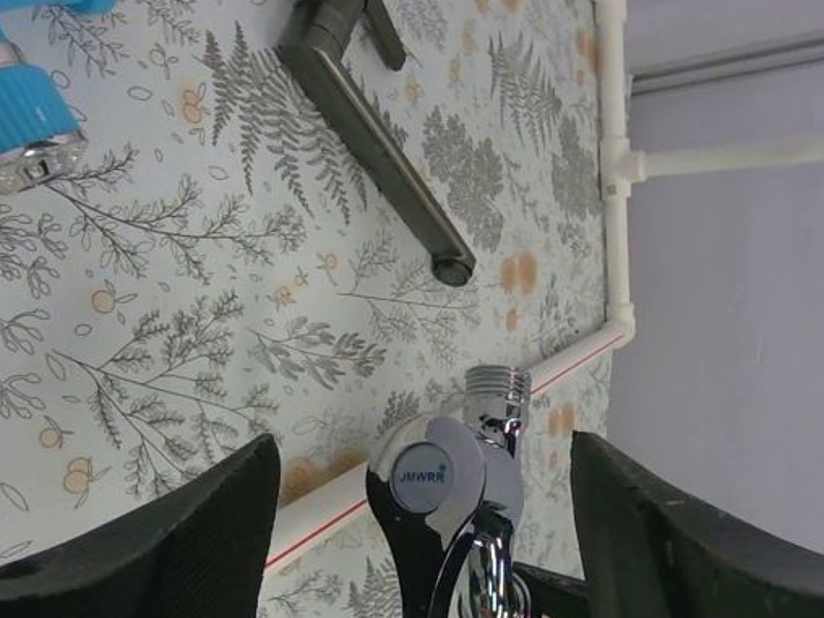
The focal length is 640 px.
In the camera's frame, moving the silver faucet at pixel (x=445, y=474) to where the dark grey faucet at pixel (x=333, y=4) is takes 0.05 m left, 0.21 m up and 0.14 m forward.
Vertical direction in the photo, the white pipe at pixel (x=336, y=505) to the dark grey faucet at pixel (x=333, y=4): up.
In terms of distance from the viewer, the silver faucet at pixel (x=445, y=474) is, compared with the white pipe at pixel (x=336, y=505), closer.
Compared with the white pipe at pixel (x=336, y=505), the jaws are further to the right in the image.
